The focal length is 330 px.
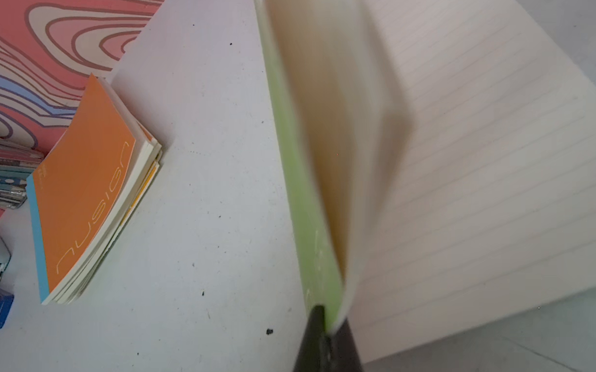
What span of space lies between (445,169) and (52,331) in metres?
0.376

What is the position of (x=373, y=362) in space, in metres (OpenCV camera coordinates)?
(0.034, 0.071, 0.152)

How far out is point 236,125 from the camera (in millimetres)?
255

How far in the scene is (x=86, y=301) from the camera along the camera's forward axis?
32.1 cm

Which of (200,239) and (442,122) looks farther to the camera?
(200,239)

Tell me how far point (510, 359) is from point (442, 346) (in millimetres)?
24

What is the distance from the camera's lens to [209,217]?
9.65 inches

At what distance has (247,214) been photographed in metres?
0.222

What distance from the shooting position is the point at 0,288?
1.502 feet

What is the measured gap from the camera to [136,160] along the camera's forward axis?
0.954ft

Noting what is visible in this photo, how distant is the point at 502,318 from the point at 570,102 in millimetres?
87

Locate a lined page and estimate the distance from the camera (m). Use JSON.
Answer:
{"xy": [512, 157], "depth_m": 0.133}

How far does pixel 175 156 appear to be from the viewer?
29.8 cm

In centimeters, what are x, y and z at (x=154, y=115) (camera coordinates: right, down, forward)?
(-14.8, -7.2, 34.8)

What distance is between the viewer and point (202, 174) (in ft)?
0.868

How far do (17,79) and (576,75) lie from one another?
62.9 cm

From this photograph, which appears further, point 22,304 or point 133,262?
point 22,304

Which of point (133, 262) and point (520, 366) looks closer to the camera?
point (520, 366)
